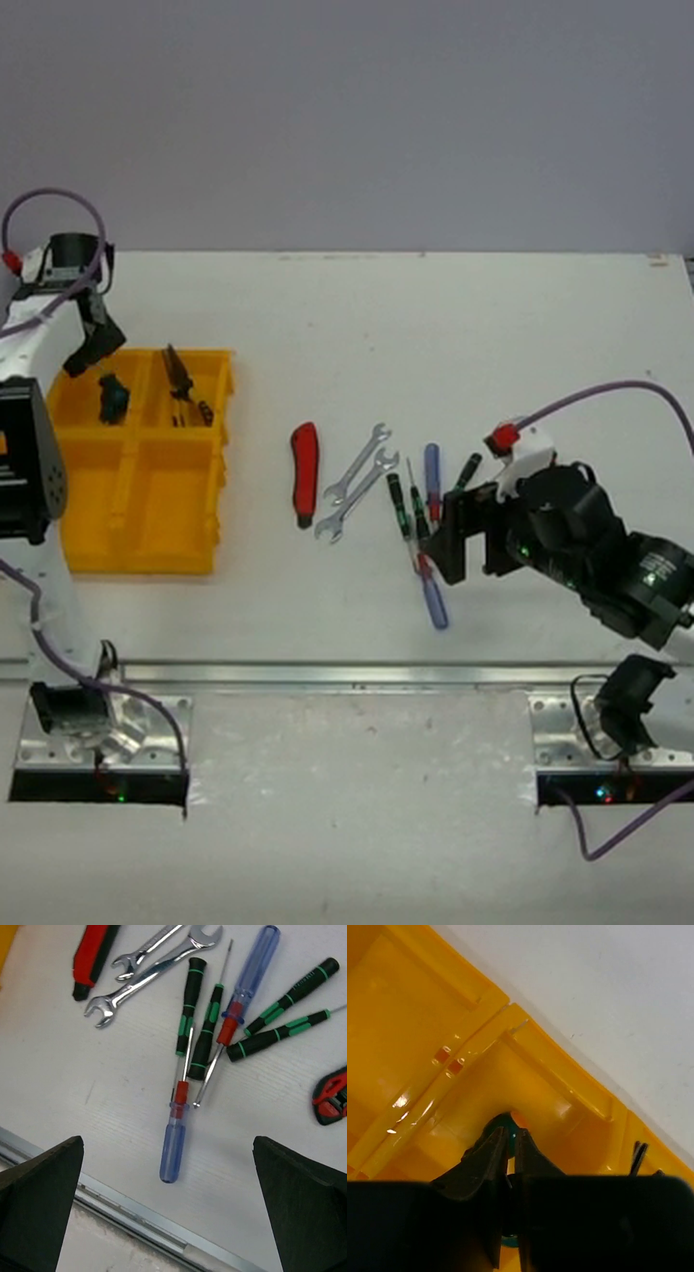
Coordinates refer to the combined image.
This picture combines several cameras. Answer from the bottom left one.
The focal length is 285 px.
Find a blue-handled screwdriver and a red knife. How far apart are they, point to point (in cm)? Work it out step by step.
Blue-handled screwdriver: at (174, 1142), depth ≈ 28.1 cm
Red knife: at (91, 958), depth ≈ 30.7 cm
Gap in the image plane ≈ 21.6 cm
Depth gap = 30.7 - 28.1 = 2.6 cm
Straight-line distance = √(gap in the image plane² + depth gap²) = √(21.6² + 2.6²) = 21.8 cm
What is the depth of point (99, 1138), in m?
0.32
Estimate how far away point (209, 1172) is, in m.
0.29
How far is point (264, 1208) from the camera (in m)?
0.27
